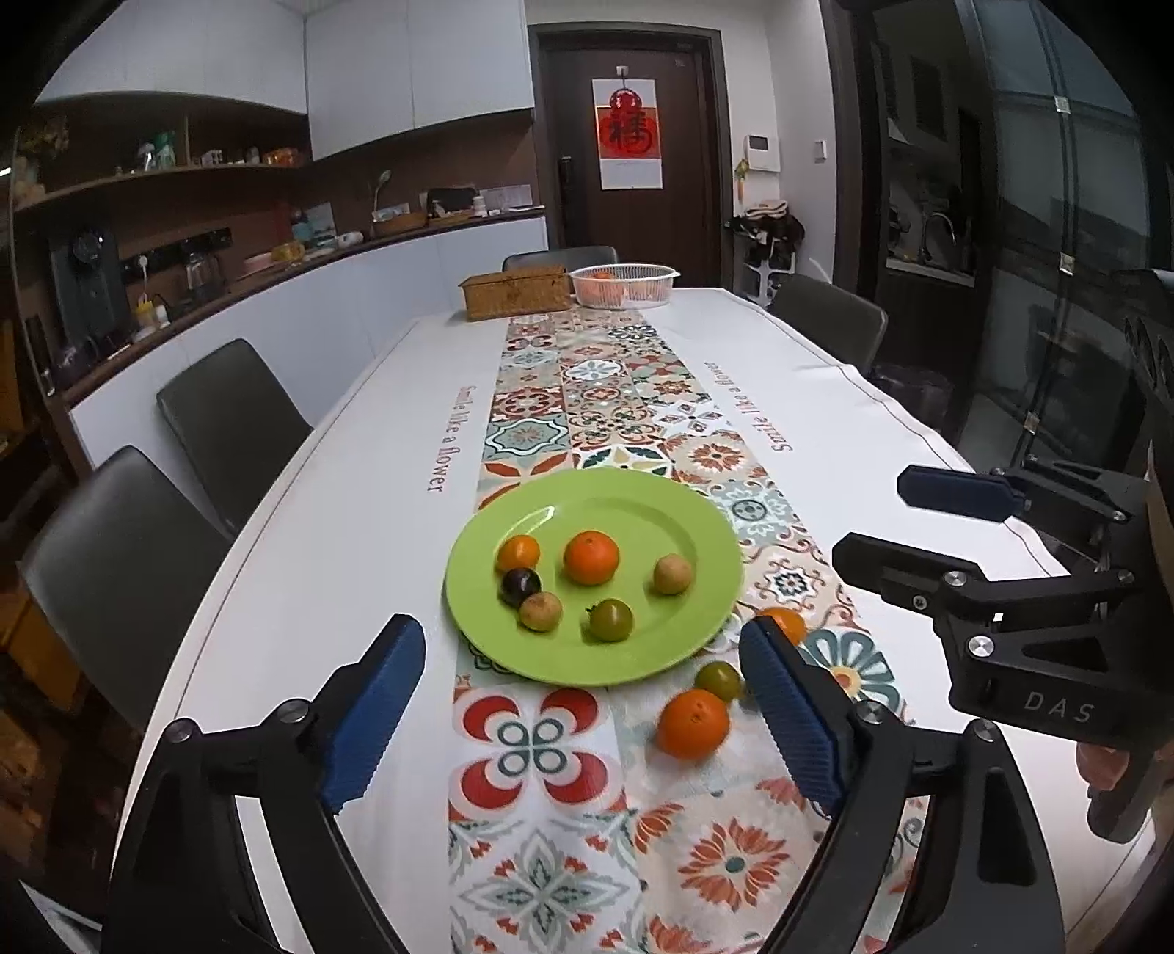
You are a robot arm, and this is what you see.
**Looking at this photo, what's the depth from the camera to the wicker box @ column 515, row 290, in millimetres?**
968 millimetres

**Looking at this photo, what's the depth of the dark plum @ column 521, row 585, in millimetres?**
303 millimetres

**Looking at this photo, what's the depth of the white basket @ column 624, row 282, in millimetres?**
910 millimetres

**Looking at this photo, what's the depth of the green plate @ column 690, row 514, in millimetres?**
360 millimetres

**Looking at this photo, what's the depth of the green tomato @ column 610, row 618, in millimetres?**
272 millimetres

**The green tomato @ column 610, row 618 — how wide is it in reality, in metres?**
0.029 metres

